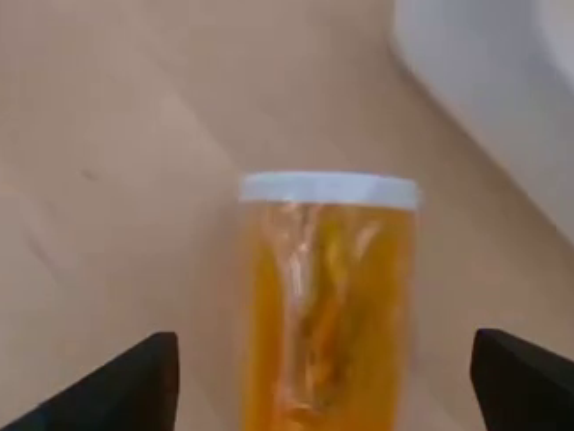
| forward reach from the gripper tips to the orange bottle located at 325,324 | 0.7 inches |
